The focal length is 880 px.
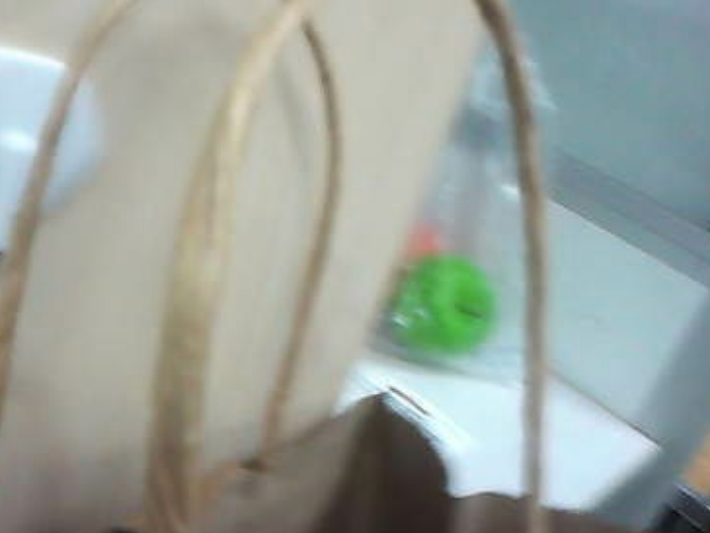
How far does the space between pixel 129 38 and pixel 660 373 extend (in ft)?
2.04

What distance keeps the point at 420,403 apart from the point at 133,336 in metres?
0.47

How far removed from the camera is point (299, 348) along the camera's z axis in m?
0.22

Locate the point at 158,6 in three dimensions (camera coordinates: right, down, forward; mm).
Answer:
(-33, -44, 149)

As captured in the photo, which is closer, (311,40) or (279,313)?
(311,40)

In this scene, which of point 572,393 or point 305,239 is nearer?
point 305,239

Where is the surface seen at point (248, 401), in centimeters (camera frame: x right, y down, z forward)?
(-2.6, 3.3, 21.5)

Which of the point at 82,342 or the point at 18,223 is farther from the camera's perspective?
the point at 82,342

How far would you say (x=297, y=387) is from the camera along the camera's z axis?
22.4 cm

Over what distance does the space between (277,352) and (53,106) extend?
9.2 centimetres

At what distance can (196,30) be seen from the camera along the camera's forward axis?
15.6 centimetres

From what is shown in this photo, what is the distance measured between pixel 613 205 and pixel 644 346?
110 millimetres

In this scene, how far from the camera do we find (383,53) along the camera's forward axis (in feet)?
0.61

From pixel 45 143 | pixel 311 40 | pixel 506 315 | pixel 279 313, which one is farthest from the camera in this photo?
pixel 506 315

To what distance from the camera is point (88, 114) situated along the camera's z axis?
146 millimetres

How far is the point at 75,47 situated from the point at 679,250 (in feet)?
1.98

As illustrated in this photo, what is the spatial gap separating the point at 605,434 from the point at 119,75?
2.024 ft

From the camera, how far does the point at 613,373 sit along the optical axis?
2.348ft

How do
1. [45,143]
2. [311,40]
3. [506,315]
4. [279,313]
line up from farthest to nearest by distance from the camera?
[506,315] > [279,313] > [311,40] > [45,143]

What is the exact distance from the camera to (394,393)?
634 millimetres

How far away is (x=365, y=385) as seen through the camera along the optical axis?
632mm

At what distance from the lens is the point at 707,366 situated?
2.225ft

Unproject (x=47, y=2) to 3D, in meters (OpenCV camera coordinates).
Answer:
(-0.048, -0.041, 0.136)
